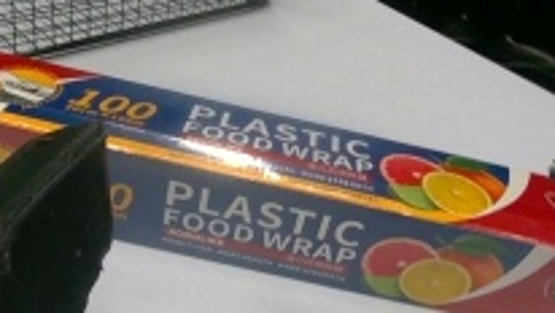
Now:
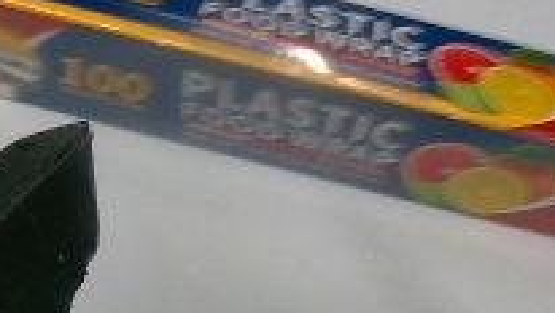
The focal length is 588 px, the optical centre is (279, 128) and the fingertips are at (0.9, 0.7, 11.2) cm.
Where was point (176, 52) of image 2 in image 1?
[162, 164]
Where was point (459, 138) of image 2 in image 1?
[409, 233]
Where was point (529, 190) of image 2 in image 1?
[474, 278]
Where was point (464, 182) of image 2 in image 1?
[417, 273]
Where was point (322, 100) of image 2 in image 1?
[289, 203]
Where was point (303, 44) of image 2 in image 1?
[272, 156]
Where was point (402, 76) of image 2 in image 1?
[359, 181]
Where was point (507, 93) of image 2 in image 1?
[447, 193]
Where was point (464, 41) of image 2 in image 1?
[407, 152]
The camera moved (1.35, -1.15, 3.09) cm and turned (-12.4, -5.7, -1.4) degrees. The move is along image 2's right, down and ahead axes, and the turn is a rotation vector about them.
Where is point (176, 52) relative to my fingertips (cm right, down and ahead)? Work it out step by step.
Same point in image 1: (162, 164)
Lens distortion: small
Without the rotation = (162, 164) rotated by (12.4, 5.7, 1.4) degrees = (222, 34)
Shift in x = 222 - 176 = 46 px
Pixels from centre = 222 - 279 = -57 px
Depth = (focal length * move right - pixels from centre * move ahead) / shift = (588 * 1.35 - (-57) * 3.09) / 46 = (793.8 - (-176.13)) / 46 = 969.93 / 46 = 21.1 cm
Right of the camera = (x - centre x) * depth / focal length = (176 - 279) * 21.1 / 588 = -3.7 cm
Down from the camera = (y - centre y) * depth / focal length = (52 - 128) * 21.1 / 588 = -2.7 cm
From the fingertips = (right, down, depth) - fingertips = (-3.7, -2.7, 21.1) - (0.9, 0.7, 11.2) = (-4.6, -3.4, 9.9) cm
If I closed now, would that point be between the fingertips? no
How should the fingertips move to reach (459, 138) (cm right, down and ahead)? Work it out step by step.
Same point in image 1: (409, 233)
Lens distortion: small
Without the rotation = (409, 233) rotated by (12.4, 5.7, 1.4) degrees = (468, 110)
Shift in y = 110 - 138 = -28 px
Pixels from centre = 110 - 128 = -18 px
Depth = (focal length * move down - pixels from centre * move ahead) / shift = (588 * (-1.15) - (-18) * 3.09) / (-28) = (-676.2 - (-55.62)) / (-28) = -620.58 / (-28) = 22.2 cm
Right of the camera = (x - centre x) * depth / focal length = (459 - 279) * 22.2 / 588 = 6.8 cm
Down from the camera = (y - centre y) * depth / focal length = (138 - 128) * 22.2 / 588 = 0.4 cm
From the fingertips = (right, down, depth) - fingertips = (6.8, 0.4, 22.2) - (0.9, 0.7, 11.2) = (5.9, -0.3, 11.0) cm
If I closed now, would that point be between the fingertips? no
